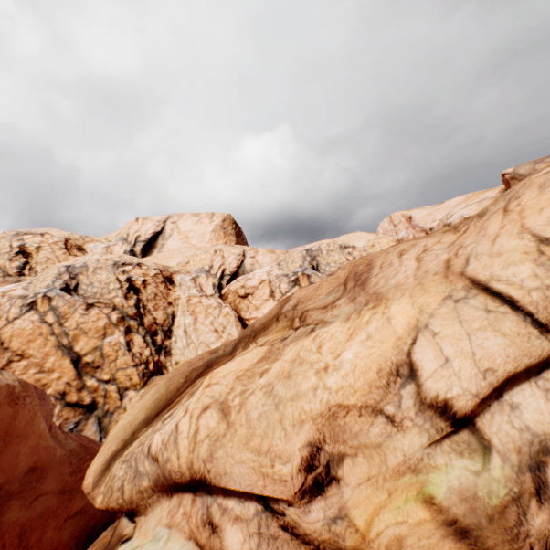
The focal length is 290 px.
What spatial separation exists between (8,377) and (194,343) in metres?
23.8

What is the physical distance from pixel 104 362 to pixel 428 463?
29193mm

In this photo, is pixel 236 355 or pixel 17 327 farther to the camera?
pixel 17 327

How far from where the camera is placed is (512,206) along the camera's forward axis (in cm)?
735

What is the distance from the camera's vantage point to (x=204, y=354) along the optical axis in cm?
1208

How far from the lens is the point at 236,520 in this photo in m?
5.23

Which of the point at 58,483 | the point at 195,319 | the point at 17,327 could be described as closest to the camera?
the point at 58,483

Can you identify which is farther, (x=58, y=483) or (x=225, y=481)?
(x=58, y=483)

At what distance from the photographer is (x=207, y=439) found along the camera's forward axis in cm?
512

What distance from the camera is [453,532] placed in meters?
4.57

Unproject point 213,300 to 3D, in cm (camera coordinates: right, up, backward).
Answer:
(-796, -328, -3780)

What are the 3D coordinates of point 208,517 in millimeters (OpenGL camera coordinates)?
(-1258, -4613, -5598)

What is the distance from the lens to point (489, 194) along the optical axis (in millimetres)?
37543

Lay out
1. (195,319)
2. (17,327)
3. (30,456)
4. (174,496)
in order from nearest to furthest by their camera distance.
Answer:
(174,496) < (30,456) < (17,327) < (195,319)

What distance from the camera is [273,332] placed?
9336 mm

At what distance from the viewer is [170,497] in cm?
681

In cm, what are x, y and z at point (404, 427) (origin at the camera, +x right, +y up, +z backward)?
(219, -258, -496)

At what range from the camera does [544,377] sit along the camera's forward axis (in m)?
5.19

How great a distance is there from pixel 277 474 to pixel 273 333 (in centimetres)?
465

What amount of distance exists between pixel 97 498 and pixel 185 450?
158 inches

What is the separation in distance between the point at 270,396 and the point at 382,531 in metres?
2.69

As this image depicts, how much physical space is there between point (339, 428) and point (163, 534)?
4745mm

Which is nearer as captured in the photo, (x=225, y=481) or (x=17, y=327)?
(x=225, y=481)
